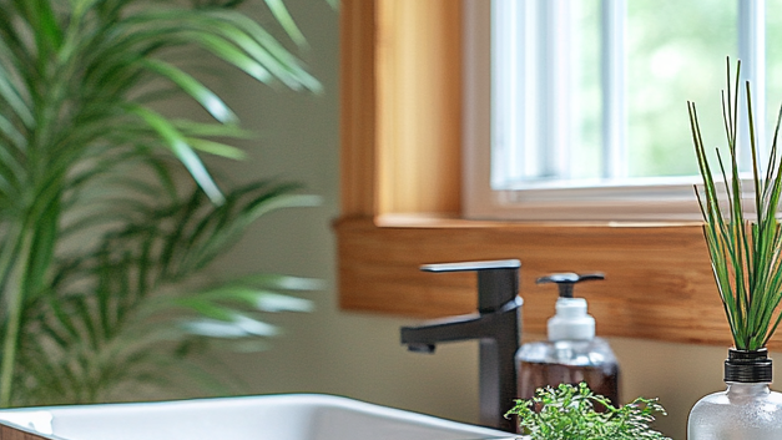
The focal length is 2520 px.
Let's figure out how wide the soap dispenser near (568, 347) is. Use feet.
Looks like 0.3 feet.
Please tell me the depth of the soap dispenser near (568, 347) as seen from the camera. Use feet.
7.5 feet, roughly.
